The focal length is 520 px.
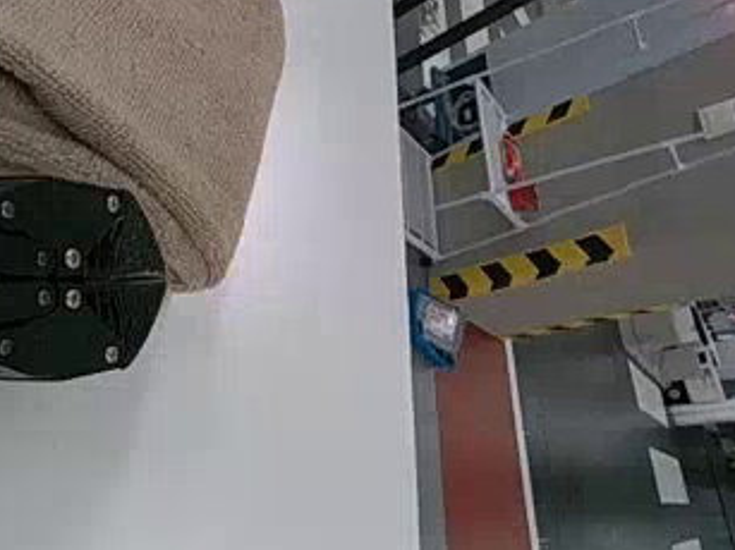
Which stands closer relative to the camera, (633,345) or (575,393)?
(575,393)

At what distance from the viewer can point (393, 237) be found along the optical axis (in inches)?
16.94

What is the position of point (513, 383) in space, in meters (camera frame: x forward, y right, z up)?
(2.961, 0.812, -0.611)

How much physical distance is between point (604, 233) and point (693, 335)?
628.0 centimetres

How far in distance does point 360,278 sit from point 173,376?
0.171 m

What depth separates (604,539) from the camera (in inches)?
140.93

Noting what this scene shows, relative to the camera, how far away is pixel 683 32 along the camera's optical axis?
6.403ft

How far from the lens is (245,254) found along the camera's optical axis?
0.287 meters

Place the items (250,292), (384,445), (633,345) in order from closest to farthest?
(250,292), (384,445), (633,345)

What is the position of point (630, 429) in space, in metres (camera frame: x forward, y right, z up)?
(5.147, 2.536, -1.495)

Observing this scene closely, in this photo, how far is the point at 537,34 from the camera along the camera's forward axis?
2400 millimetres

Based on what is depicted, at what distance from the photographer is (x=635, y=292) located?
2.257m

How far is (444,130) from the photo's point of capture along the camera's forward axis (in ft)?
8.263

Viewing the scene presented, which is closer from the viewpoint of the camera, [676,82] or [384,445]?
[384,445]

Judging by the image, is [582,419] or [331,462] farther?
[582,419]

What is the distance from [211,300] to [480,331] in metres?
2.601

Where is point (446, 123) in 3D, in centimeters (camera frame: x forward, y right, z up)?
(251.4, 37.3, 72.9)

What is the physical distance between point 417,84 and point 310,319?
8.036 feet

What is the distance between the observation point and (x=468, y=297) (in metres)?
2.268

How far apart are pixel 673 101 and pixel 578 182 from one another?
0.420 metres

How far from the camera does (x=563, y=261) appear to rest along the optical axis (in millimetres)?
2005

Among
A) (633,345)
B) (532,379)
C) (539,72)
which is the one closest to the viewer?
(539,72)

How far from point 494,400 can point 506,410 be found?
151 mm
